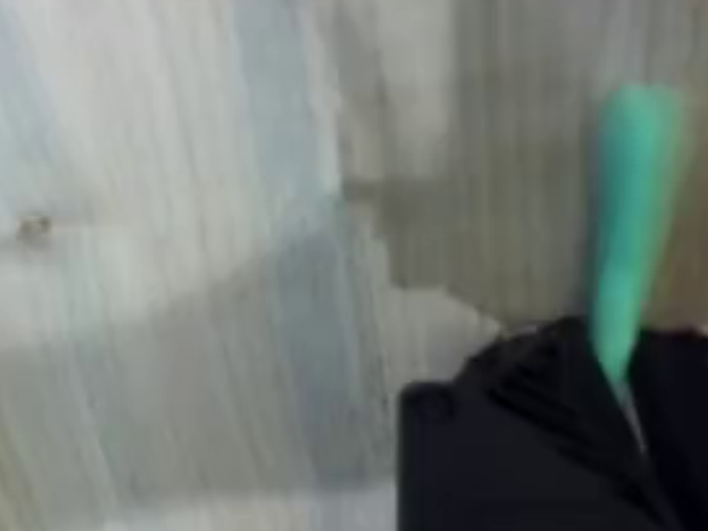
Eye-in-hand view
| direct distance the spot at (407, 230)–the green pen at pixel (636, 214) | 4.5 centimeters |
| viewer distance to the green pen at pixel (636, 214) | 18.6 centimeters |
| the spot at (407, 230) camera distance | 19.0 centimeters |
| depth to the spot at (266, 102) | 17.3 centimeters |
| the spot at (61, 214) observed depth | 18.5 centimeters |
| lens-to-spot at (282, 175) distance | 18.2 centimeters |
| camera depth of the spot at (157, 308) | 19.8 centimeters |
